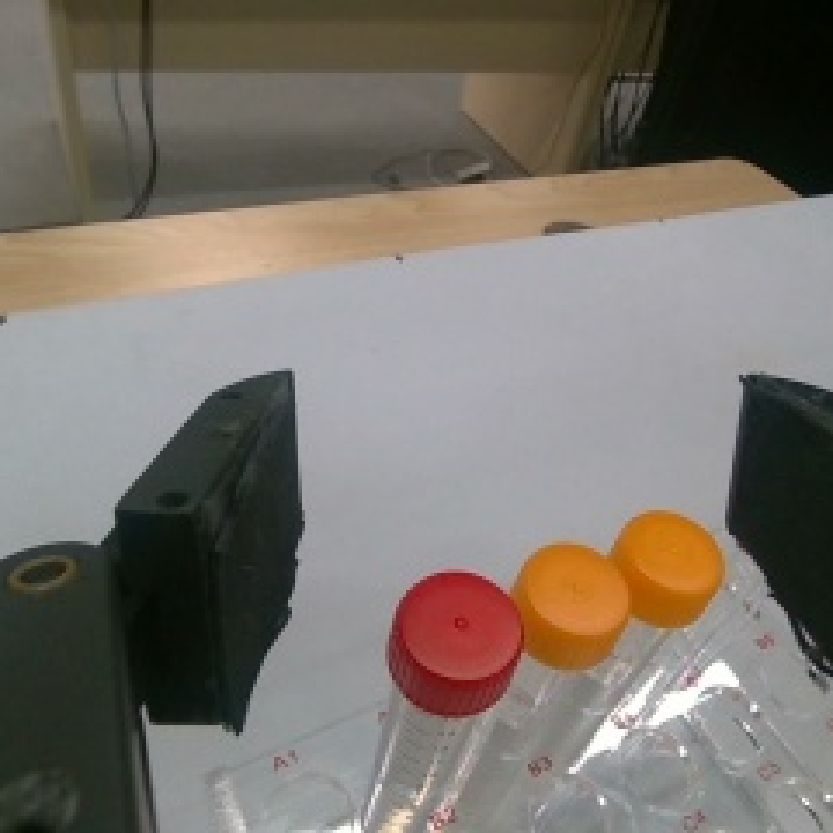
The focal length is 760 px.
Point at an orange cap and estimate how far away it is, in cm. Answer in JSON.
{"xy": [570, 595], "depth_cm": 13.4}
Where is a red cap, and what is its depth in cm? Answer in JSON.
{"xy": [452, 650], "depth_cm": 11.5}
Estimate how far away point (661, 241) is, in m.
0.493
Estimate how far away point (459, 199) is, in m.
0.533
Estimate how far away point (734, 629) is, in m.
0.281
